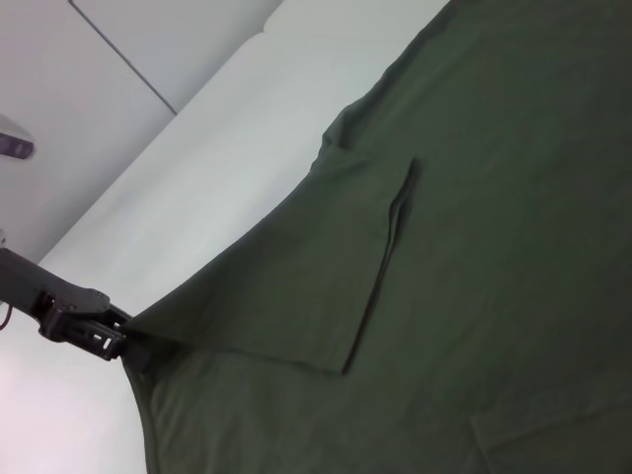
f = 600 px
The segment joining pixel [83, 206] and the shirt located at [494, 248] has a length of 58.0 centimetres.
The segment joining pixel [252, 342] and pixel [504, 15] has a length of 34.5 centimetres.
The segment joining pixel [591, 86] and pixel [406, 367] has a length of 22.9 centimetres.
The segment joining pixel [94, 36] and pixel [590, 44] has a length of 55.0 centimetres.
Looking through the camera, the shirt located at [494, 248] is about 37.2 centimetres away.
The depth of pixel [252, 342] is 44.0 centimetres.
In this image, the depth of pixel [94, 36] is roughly 71.5 centimetres.
